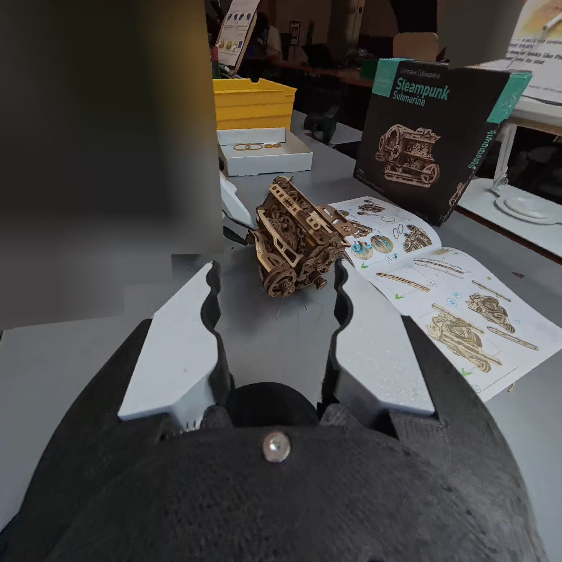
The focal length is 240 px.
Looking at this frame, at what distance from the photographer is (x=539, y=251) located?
1.059ft

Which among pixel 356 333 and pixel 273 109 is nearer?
pixel 356 333

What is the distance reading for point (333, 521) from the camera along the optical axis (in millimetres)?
41

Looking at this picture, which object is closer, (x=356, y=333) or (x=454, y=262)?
(x=356, y=333)

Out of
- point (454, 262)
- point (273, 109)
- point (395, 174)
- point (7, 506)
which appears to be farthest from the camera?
point (273, 109)

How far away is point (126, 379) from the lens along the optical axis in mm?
68

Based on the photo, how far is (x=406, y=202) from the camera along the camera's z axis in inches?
14.81

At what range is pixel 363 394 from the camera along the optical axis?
6.5 cm

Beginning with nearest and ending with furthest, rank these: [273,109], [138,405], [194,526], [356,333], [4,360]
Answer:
[194,526] < [138,405] < [356,333] < [4,360] < [273,109]

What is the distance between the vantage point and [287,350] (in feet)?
0.674

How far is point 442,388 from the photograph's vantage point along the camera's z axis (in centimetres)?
6.5

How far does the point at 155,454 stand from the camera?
4.9 cm

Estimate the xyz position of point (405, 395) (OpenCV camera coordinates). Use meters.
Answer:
(0.033, 0.031, 0.064)

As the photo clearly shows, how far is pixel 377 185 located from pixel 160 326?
438 millimetres

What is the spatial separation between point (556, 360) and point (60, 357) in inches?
16.57

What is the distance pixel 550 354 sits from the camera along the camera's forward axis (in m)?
0.212

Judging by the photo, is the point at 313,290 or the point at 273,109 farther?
the point at 273,109

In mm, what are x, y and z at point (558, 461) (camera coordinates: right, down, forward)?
(184, 119, 158)

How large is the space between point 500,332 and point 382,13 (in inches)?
243.61

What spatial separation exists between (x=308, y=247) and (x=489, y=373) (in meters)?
0.183

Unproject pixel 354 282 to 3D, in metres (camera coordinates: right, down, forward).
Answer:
(0.034, 0.000, 0.109)

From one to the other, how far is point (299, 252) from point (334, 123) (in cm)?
57.1

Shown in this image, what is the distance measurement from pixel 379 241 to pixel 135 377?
0.291 metres
